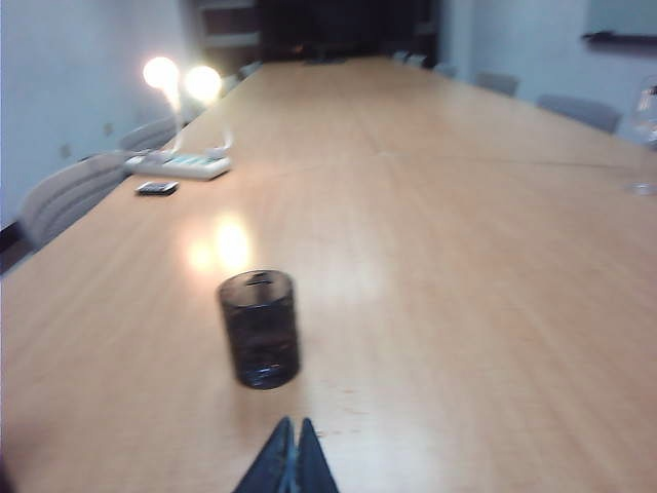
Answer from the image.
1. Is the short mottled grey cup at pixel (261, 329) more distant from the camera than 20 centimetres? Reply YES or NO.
YES.
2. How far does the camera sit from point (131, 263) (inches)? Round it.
About 30 inches.
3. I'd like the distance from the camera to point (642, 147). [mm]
About 1249 millimetres.
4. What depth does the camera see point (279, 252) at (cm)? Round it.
About 78 centimetres.
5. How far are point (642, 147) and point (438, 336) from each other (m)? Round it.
About 1.06 metres.
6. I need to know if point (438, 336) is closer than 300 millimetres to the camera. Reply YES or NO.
NO.
